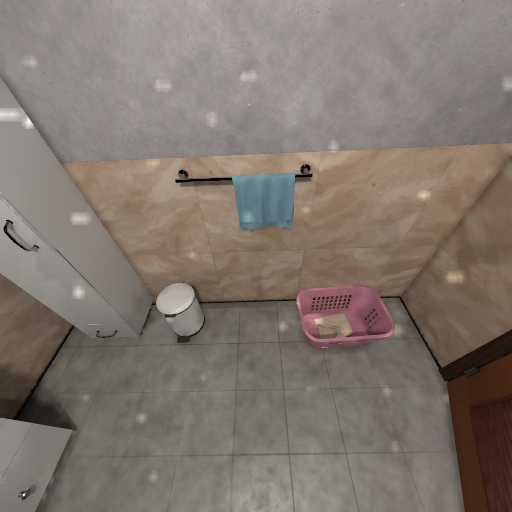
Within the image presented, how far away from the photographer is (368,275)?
1.561m

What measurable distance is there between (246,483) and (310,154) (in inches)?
63.94

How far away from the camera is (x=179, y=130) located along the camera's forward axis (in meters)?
0.874

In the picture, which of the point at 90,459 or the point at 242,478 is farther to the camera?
the point at 90,459

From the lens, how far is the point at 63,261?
37.83 inches

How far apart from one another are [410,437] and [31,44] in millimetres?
2353

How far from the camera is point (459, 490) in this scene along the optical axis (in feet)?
3.362

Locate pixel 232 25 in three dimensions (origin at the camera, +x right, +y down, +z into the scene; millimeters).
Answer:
(-74, -722, 666)

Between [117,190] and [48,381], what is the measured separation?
4.652 feet

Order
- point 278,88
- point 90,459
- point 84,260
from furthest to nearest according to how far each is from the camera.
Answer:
point 90,459 → point 84,260 → point 278,88

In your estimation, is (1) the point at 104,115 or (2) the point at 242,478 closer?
(1) the point at 104,115

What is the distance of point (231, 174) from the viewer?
100.6 centimetres

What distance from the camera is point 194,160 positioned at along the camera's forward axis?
3.144 ft

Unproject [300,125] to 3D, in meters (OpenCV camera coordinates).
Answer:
(0.181, -0.531, 0.866)

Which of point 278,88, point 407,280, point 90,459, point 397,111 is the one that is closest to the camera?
point 278,88

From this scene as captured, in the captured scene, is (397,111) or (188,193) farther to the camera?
(188,193)

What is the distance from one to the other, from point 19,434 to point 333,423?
151.8cm

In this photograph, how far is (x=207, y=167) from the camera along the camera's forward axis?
98.2cm

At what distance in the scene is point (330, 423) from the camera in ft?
4.002

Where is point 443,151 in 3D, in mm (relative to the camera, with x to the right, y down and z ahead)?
(829, -462, 941)

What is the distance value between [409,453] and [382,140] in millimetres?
1572

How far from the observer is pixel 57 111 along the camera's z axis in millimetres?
823

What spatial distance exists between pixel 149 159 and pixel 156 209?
0.878ft
